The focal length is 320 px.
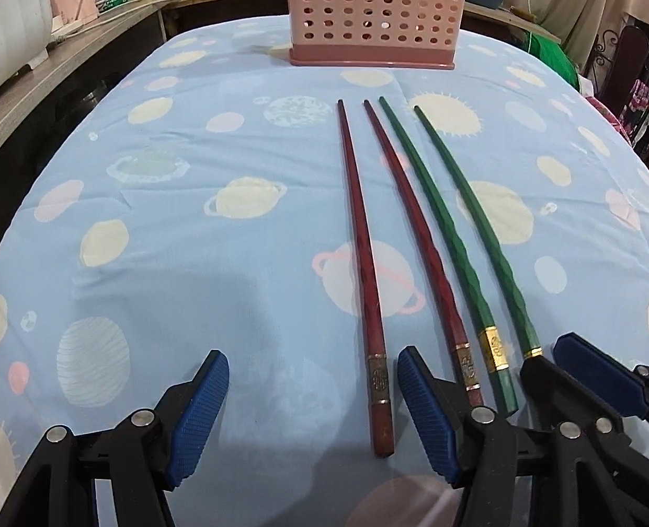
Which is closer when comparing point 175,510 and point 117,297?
point 175,510

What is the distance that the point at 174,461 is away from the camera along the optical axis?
2.42 inches

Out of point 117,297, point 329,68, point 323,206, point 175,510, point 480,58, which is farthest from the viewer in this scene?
point 480,58

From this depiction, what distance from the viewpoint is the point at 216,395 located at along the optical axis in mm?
103

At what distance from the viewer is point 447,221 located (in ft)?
0.532

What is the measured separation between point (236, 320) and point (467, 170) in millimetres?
169

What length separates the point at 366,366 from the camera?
0.123 metres

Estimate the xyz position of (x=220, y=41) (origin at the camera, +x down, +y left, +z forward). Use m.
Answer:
(-0.313, 0.142, 0.354)

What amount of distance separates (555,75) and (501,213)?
0.469m

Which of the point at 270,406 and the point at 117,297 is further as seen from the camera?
the point at 117,297

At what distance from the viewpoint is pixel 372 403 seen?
113 mm

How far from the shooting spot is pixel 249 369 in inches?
4.80

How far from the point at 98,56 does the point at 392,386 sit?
74.0 cm

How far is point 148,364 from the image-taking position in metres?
0.120

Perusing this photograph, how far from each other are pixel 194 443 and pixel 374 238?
0.397ft

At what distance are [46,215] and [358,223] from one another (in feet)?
0.727

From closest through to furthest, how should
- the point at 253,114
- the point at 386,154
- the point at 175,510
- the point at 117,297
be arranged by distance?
the point at 175,510, the point at 117,297, the point at 386,154, the point at 253,114

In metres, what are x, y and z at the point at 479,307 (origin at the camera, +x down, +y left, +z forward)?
(0.020, -0.071, 0.134)

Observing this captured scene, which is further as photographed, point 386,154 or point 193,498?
point 386,154

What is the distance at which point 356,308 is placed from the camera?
0.138 m

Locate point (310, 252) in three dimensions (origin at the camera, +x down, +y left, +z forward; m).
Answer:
(-0.005, 0.007, 0.154)

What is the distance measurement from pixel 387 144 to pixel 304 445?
181mm

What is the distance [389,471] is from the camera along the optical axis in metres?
0.100
